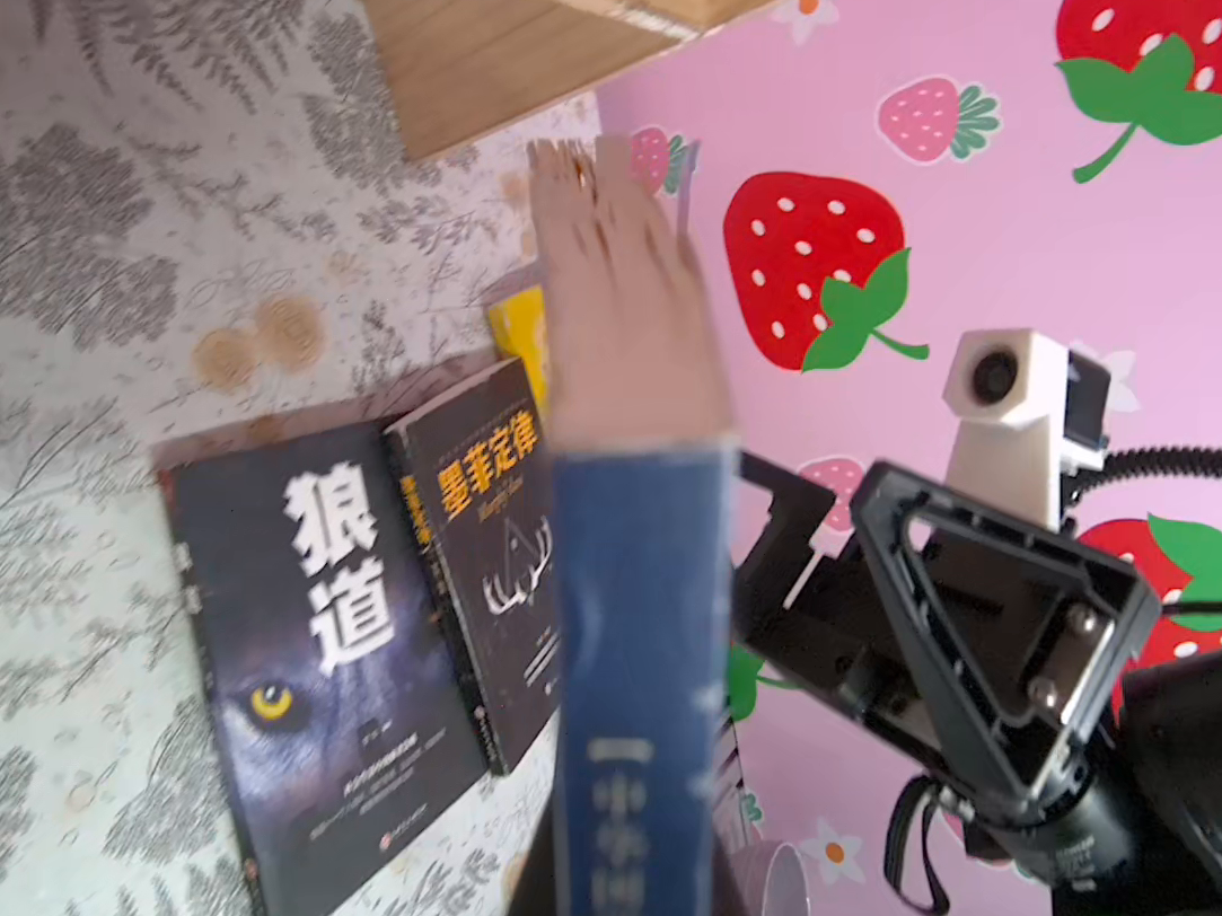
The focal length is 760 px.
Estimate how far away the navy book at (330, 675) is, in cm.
35.5
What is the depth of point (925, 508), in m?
0.196
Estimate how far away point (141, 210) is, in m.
0.339
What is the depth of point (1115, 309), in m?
0.571
